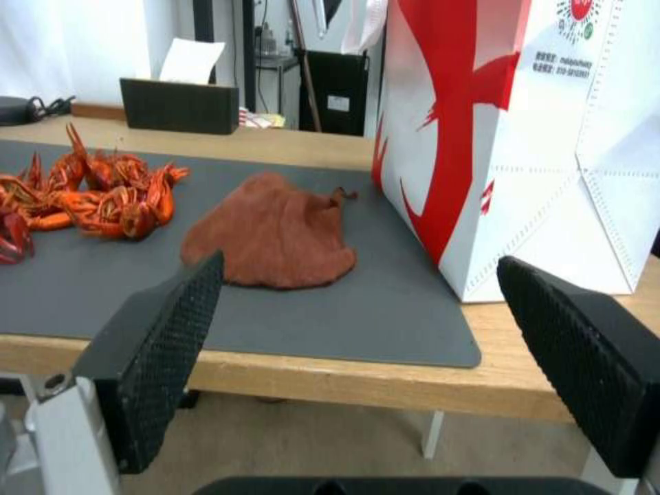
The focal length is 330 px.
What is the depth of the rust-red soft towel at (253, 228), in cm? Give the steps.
True size ≈ 15.3 cm
Opposite edges: (195, 224), (342, 235)
Apparent size = sqrt((342 - 195)^2 + (235 - 224)^2) = 147 px
Depth = focal length * true size / apparent size = 330 * 15.3 / 147 = 34.3 cm
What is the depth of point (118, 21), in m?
0.777
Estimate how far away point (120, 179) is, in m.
0.413
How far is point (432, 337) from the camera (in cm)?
26.7
